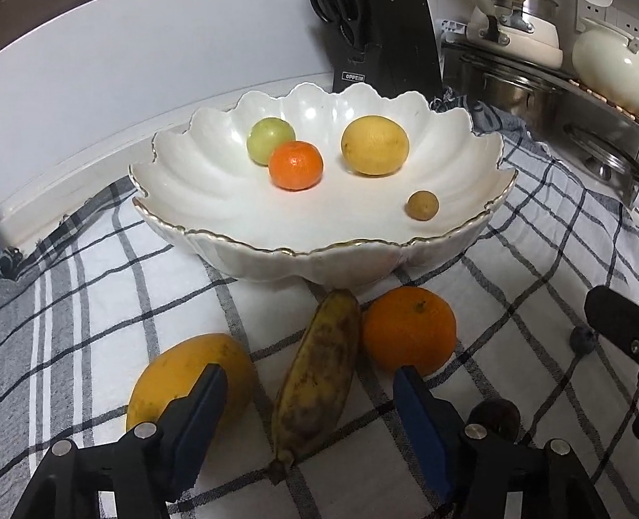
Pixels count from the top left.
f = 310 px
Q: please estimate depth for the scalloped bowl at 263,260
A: approx. 5.3 inches
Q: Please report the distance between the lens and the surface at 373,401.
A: approx. 5.5 inches
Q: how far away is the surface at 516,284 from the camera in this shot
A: approx. 7.5 inches
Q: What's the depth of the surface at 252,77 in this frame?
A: approx. 14.6 inches
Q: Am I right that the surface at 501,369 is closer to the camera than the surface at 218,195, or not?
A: yes
